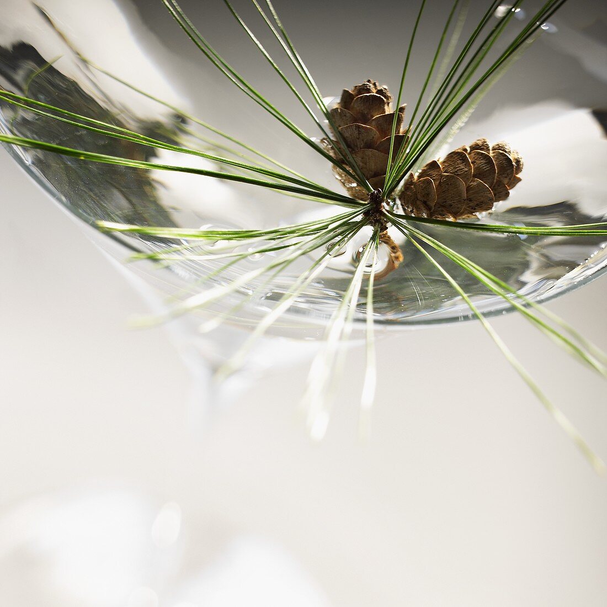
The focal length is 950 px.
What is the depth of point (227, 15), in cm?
24.0
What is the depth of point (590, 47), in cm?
24.7
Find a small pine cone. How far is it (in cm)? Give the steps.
Position in the image: (463, 181)
Edge pixels: (402, 205), (521, 159)
Size in pixels = √((521 − 402)² + (205 − 159)²) = 128 px
Real size ≈ 2.6 cm
Depth = focal length × real size ÷ size in pixels = 950 × 2.6 ÷ 128 = 19.3 cm
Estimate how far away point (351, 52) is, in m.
0.252
